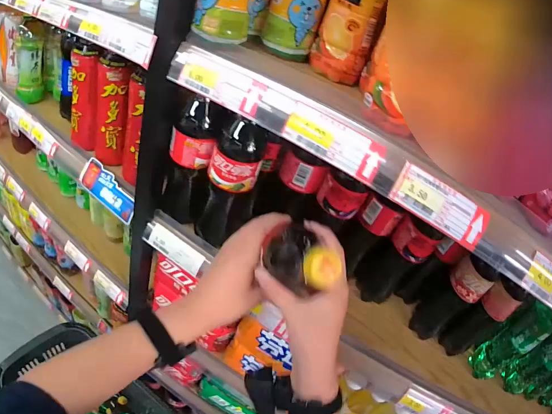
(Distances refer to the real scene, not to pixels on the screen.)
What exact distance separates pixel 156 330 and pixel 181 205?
222 mm

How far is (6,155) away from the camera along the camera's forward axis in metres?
0.875

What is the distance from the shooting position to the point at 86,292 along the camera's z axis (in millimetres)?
927

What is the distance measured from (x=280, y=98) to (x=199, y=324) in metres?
0.231

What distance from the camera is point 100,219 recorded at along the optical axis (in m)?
0.776

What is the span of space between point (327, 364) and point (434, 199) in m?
0.182

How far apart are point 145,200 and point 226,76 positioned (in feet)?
0.786

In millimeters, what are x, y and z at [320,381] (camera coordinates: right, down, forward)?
(50, 170, 308)

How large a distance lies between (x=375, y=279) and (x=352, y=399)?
0.833ft

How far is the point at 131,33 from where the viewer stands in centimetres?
34.6

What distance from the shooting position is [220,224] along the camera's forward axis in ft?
1.567

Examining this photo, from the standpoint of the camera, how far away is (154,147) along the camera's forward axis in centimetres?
41.3

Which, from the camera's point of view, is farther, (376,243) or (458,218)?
(376,243)

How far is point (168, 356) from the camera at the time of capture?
0.308 meters

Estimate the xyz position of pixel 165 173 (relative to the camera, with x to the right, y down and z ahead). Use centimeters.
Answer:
(-14.8, -4.5, 45.1)

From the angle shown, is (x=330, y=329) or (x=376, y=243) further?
(x=376, y=243)

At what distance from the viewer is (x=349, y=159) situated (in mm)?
306

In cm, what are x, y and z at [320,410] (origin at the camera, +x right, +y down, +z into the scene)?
(5.3, 20.5, 30.5)

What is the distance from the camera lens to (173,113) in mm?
395

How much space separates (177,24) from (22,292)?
1.576 m
